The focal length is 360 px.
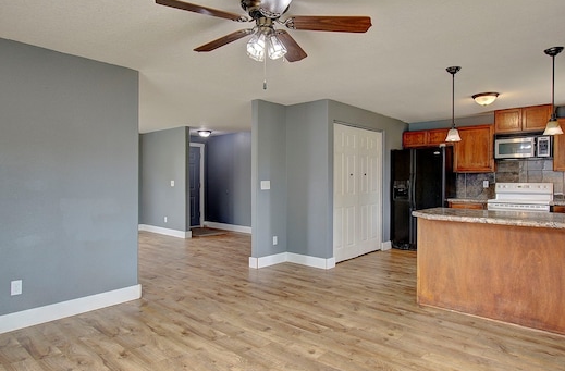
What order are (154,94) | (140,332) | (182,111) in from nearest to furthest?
(140,332)
(154,94)
(182,111)

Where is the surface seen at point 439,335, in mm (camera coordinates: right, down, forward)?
(1248, 1195, 2821)

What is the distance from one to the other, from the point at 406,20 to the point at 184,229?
630 cm

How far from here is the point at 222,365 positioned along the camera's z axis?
7.94 feet

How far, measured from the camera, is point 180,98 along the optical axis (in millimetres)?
5091

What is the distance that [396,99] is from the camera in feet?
16.4

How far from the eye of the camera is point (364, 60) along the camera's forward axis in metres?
3.39

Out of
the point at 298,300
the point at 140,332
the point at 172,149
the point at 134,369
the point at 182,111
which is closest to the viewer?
the point at 134,369

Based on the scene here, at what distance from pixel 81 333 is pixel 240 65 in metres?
2.73

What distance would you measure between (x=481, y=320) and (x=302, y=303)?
64.6 inches

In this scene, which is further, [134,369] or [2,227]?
[2,227]

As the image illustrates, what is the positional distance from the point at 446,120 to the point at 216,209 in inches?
229

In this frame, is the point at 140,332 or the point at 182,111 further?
the point at 182,111

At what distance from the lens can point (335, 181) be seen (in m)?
5.21

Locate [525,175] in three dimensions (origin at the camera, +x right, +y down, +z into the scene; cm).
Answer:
(389, -16, 566)

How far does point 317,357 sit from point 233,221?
654cm

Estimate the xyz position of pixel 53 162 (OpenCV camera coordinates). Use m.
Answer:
(-2.01, -0.20, 3.27)

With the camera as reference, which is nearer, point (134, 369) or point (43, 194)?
point (134, 369)

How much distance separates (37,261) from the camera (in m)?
3.16

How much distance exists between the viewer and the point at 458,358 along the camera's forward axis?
244cm

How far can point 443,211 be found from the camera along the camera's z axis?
3595mm

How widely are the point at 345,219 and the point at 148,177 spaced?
17.6 feet

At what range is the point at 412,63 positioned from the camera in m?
3.47
